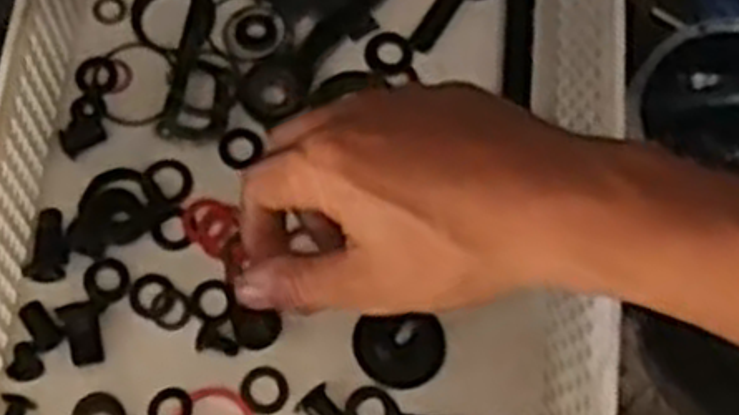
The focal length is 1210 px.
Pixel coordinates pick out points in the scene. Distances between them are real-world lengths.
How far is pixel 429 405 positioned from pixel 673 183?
161mm

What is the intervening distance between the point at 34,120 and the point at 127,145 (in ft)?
0.15

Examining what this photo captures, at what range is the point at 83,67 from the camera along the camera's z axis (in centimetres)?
56.0

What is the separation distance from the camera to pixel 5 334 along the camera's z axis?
0.50 metres

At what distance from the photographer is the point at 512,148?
42.7 cm

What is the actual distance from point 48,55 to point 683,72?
0.945 ft

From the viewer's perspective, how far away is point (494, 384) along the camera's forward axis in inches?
20.58

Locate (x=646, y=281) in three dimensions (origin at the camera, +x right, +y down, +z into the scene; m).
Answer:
(0.087, 0.023, 0.405)

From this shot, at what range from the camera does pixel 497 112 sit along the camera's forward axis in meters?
0.45

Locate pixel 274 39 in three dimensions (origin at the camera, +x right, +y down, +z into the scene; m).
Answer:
(-0.045, -0.081, 0.576)

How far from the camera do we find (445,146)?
0.43 m

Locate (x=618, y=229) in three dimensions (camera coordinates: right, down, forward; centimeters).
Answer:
(7.9, 0.7, 40.7)

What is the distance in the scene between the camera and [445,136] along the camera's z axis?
431 millimetres

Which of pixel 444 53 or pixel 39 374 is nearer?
pixel 39 374

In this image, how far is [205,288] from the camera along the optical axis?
20.83 inches

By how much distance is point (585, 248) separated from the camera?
40.8cm

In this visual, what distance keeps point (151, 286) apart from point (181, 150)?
6.5 centimetres

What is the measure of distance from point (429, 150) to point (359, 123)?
2.8 centimetres

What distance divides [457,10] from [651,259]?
0.22m
